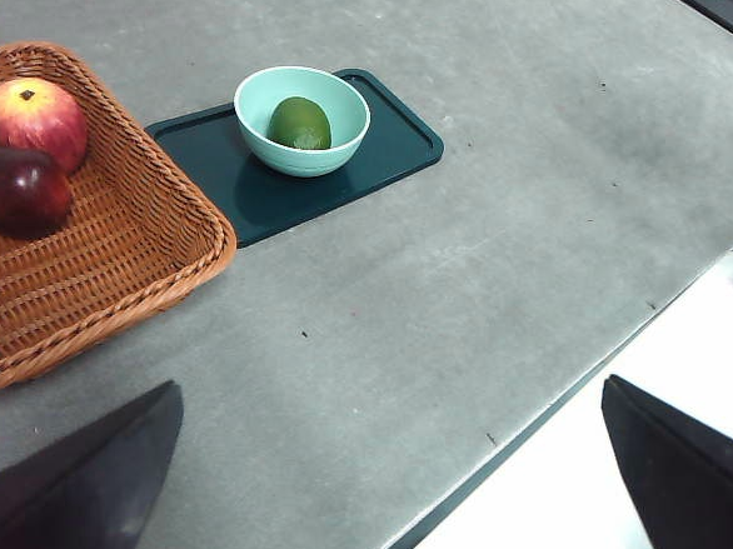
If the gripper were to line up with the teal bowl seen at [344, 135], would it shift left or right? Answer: Left.
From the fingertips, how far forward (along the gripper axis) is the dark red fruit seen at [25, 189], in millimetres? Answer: Approx. 276 mm.
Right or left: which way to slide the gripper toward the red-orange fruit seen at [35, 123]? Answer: Left.
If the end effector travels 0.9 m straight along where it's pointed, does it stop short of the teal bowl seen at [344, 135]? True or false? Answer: False.
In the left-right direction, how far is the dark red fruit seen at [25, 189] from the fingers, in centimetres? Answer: Left by 25.3 cm.
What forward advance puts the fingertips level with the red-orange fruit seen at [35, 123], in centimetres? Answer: Approx. 31.9 cm.
